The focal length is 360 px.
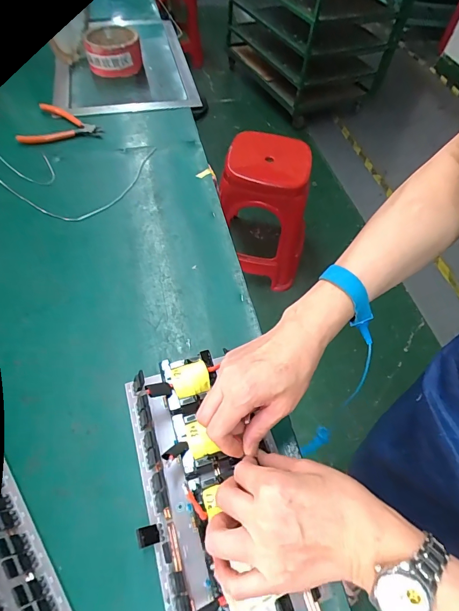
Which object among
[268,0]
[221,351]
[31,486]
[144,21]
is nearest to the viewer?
[31,486]

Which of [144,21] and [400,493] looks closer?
[400,493]

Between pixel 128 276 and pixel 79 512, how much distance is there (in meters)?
0.29

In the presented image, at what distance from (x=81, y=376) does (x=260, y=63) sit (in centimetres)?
270.3

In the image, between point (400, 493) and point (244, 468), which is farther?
point (400, 493)

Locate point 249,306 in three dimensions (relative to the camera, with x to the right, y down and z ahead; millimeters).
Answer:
(27, 2, 478)

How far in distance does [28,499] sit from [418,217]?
44.7cm

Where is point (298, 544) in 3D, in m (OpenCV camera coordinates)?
(0.045, 0.158, 0.237)

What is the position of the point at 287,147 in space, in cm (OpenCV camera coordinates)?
(20.1, -54.6, 123.9)

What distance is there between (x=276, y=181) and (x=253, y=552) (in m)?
1.09

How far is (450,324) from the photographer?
5.071ft

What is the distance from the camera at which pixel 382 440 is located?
0.64 metres

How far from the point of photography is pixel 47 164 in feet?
2.04

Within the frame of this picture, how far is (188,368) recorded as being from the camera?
0.38 m

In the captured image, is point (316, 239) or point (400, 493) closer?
point (400, 493)

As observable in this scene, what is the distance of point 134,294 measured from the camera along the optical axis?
19.06 inches

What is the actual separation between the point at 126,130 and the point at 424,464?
0.76 meters

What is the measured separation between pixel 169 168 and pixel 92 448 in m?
0.47

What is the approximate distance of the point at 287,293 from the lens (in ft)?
4.92

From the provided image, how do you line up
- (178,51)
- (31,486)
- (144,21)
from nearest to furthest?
(31,486) < (178,51) < (144,21)

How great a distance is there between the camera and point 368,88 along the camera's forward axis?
7.587 feet

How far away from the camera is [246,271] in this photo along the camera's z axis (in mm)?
1397

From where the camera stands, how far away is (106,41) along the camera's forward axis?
85.2 cm
